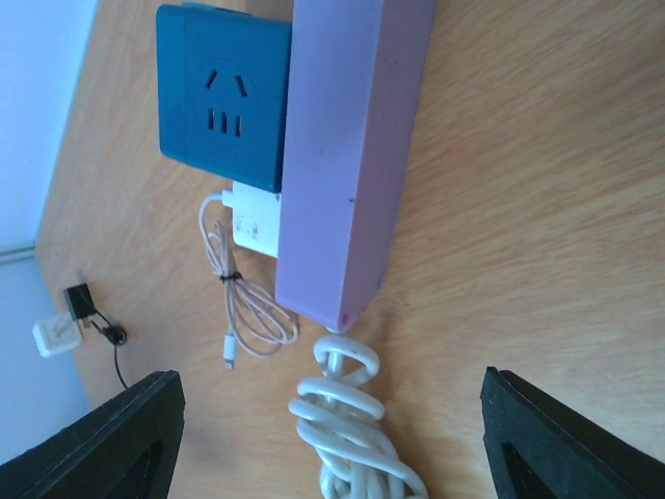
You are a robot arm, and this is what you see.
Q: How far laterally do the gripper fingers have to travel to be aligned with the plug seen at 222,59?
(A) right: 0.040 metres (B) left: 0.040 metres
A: (B) left: 0.040 metres
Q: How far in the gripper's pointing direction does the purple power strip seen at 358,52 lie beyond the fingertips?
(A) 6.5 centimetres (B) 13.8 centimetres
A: (A) 6.5 centimetres
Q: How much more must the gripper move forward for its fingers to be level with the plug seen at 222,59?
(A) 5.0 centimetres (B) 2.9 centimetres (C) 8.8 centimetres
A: (C) 8.8 centimetres
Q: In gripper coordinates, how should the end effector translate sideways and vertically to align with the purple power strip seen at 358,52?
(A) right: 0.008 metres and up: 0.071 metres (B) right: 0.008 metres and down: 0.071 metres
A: (A) right: 0.008 metres and up: 0.071 metres
